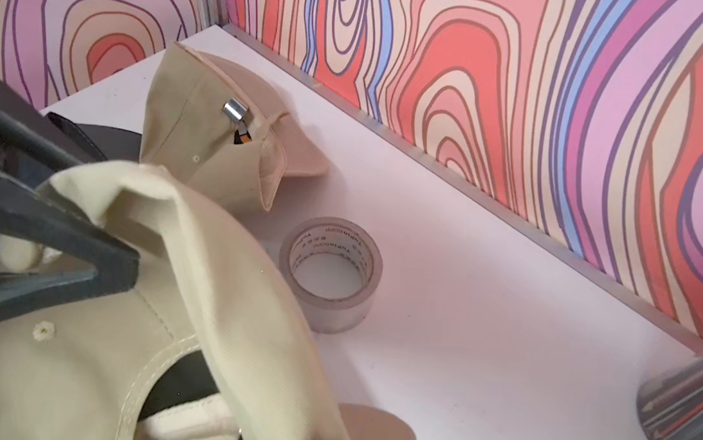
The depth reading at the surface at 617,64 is 16 in.
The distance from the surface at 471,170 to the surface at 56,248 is 20 in.
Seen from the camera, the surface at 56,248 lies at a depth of 5 in.
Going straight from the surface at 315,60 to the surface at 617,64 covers 15 in.
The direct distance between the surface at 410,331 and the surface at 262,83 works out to 13 in.
